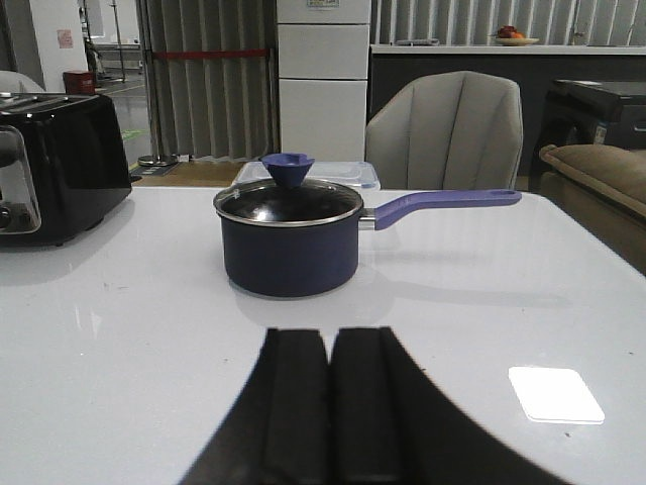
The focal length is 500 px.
In this image, the depth of the dark blue lidded saucepan at [290, 237] is roughly 511 millimetres.
The dark blue lidded saucepan at [290, 237] lies at a distance from pixel [253, 303] of about 85 millimetres.
Between pixel [477, 270] and pixel [482, 275], the distance is 13 millimetres.
Measured from the camera, pixel [637, 291] is 567 millimetres away.
Relative to the camera, pixel [477, 270] sits at a depth of 615 millimetres.
Pixel [23, 214] has a depth from the camera of 633 millimetres.
Seen from the camera, pixel [253, 303] lies at a depth of 535 millimetres.
Pixel [482, 275] sits 604 millimetres from the camera.
